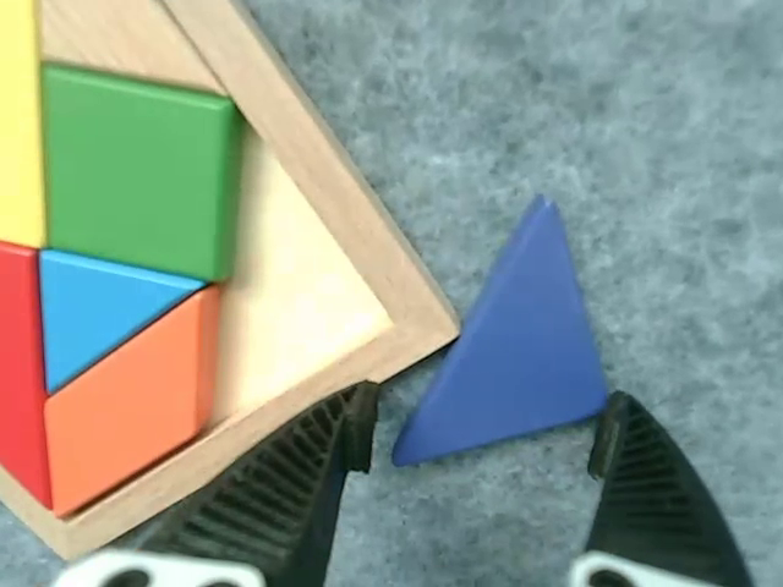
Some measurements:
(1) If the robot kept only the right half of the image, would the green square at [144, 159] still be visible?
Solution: no
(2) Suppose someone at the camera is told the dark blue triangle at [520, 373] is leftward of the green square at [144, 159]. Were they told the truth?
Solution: no
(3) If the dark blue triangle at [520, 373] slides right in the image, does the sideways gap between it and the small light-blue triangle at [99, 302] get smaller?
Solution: no
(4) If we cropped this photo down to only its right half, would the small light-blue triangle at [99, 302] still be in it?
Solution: no
